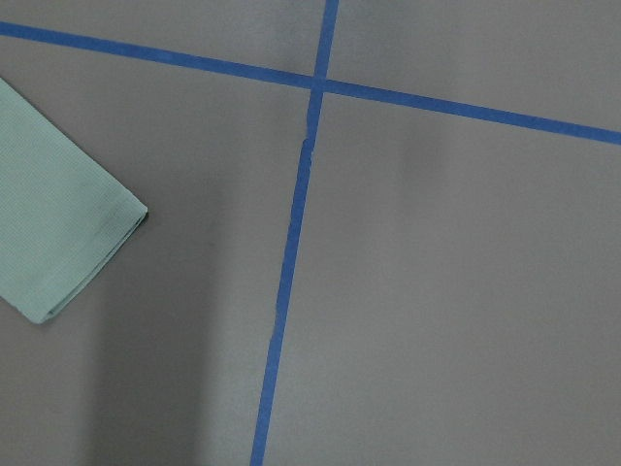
I need to know: is point (16, 339) over 27 cm from the camera?
Yes

How far off is point (590, 386) from whoever took this picture? (Unit: cm)
37.3

If you measured straight from point (198, 277) to point (230, 383) with a ruler, what would you get? (Unit: cm)
8.8

What's the camera depth reading for point (5, 330)? (Unit: cm)
34.3

Taking depth into account, what's the distance between point (86, 168) and point (82, 430)? (Unit: cm)
20.4

